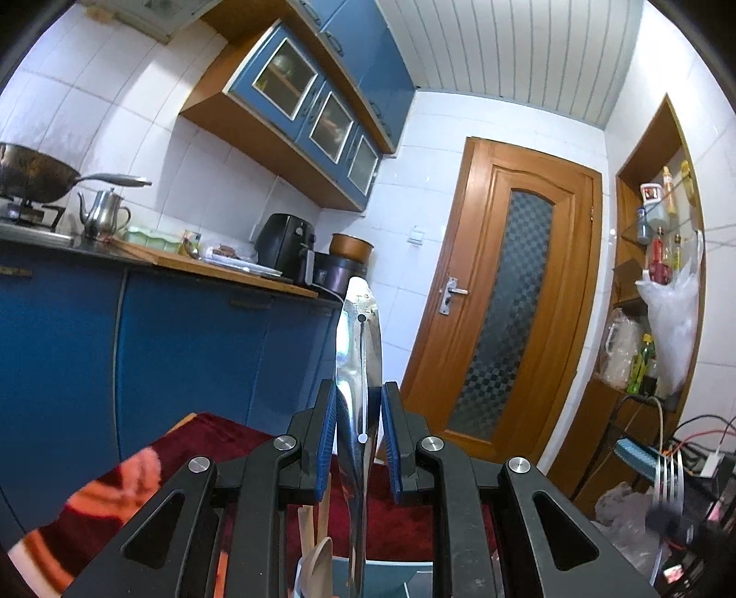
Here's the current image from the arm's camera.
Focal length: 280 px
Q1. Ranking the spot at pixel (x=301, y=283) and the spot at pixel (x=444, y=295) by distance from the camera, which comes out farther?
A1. spot at pixel (x=444, y=295)

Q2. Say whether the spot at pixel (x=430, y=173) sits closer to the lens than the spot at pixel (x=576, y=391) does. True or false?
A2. False.

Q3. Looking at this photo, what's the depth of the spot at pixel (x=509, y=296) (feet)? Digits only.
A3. 4.0

